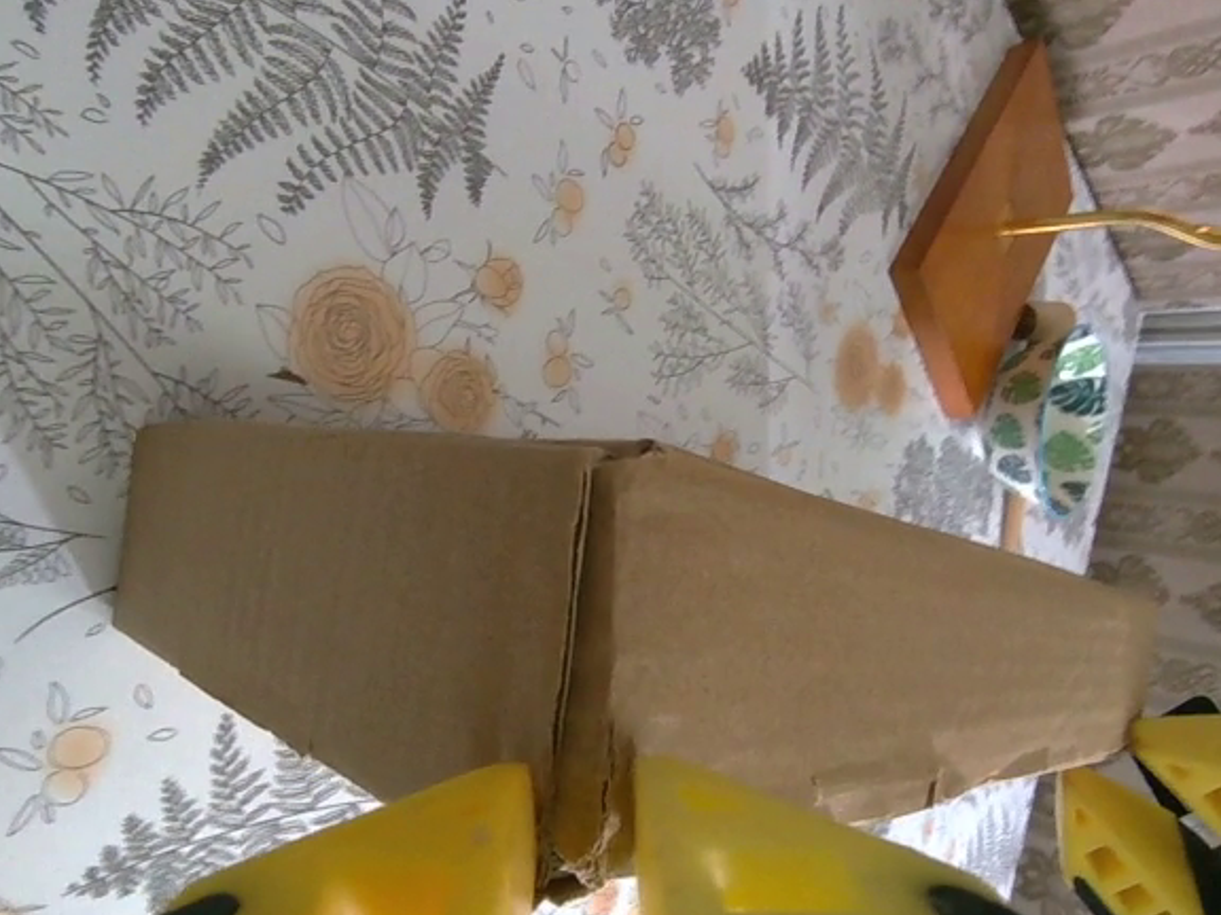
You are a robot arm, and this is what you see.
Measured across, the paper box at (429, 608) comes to 5 centimeters.
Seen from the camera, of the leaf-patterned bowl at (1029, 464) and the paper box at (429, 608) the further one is the leaf-patterned bowl.
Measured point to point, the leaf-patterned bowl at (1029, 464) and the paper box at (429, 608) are 49 centimeters apart.
